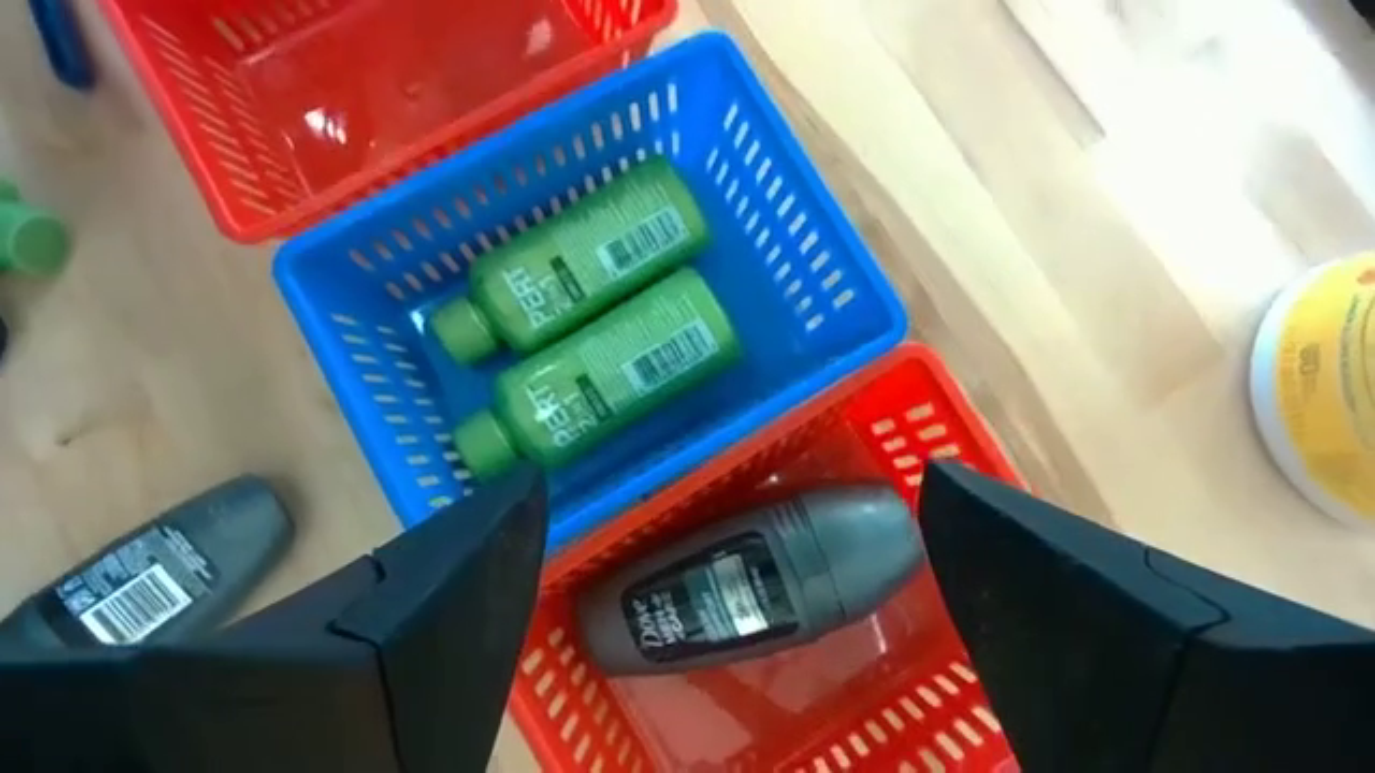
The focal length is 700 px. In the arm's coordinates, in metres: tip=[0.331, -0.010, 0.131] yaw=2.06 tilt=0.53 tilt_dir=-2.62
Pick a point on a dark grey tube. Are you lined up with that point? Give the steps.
Dark grey tube: at (750, 580)
Going straight down, the gripper lands at: (724, 504)
Error right in the picture ≈ 0.007 m
Error up in the picture ≈ -0.023 m
Picture right, in the arm's axes = (cos(yaw), sin(yaw)) = (cos(2.06), sin(2.06)) = (-0.470, 0.883)
Picture up, in the arm's axes = (-sin(yaw), cos(yaw)) = (-0.883, -0.470)
Move = error right · picture right + error up · picture up = 0.007 · (-0.470, 0.883) + (-0.023) · (-0.883, -0.470) = (0.017, 0.017) m
Target = tip + move = (0.331, -0.010) + (0.017, 0.017) = (0.348, 0.007) m
Distance to move = √(0.017² + 0.017²) = 0.024 m
Lined up (within 0.02 m)? 0.024 ≥ 0.02, so no
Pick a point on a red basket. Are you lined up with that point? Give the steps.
Red basket: at (944, 666)
Going straight down, the gripper lands at: (724, 504)
Error right in the picture ≈ 0.075 m
Error up in the picture ≈ -0.055 m
Picture right, in the arm's axes = (cos(yaw), sin(yaw)) = (cos(2.06), sin(2.06)) = (-0.470, 0.883)
Picture up, in the arm's axes = (-sin(yaw), cos(yaw)) = (-0.883, -0.470)
Move = error right · picture right + error up · picture up = 0.075 · (-0.470, 0.883) + (-0.055) · (-0.883, -0.470) = (0.013, 0.092) m
Target = tip + move = (0.331, -0.010) + (0.013, 0.092) = (0.344, 0.082) m
Distance to move = √(0.013² + 0.092²) = 0.093 m
Lined up (within 0.02 m)? 0.093 ≥ 0.02, so no
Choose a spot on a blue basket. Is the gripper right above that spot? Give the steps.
Blue basket: at (836, 280)
Going straight down, the gripper lands at: (724, 504)
Error right in the picture ≈ 0.035 m
Error up in the picture ≈ 0.070 m
Picture right, in the arm's axes = (cos(yaw), sin(yaw)) = (cos(2.06), sin(2.06)) = (-0.470, 0.883)
Picture up, in the arm's axes = (-sin(yaw), cos(yaw)) = (-0.883, -0.470)
Move = error right · picture right + error up · picture up = 0.035 · (-0.470, 0.883) + 0.070 · (-0.883, -0.470) = (-0.078, -0.002) m
Target = tip + move = (0.331, -0.010) + (-0.078, -0.002) = (0.253, -0.012) m
Distance to move = √((-0.078)² + (-0.002)²) = 0.078 m
Lined up (within 0.02 m)? 0.078 ≥ 0.02, so no
